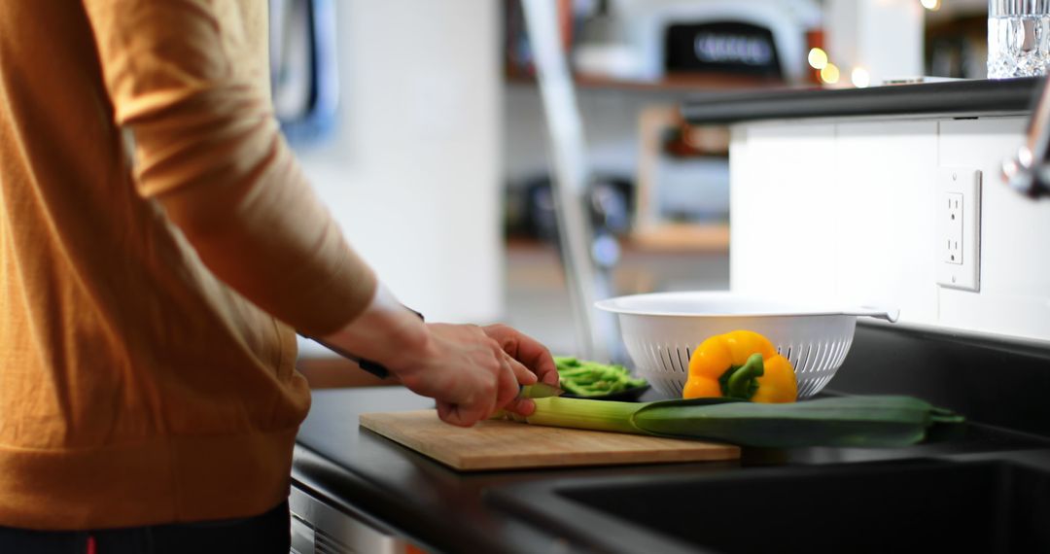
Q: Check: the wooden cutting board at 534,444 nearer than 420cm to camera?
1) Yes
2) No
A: 1
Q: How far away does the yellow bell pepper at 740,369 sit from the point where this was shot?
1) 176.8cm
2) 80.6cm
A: 1
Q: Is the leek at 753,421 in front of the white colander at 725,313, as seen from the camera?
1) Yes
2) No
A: 1
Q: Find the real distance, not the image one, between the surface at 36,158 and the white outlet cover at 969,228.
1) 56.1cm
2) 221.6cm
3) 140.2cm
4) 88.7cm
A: 4
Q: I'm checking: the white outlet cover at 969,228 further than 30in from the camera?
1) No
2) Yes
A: 2
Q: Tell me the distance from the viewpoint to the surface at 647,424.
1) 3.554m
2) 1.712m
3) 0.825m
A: 2
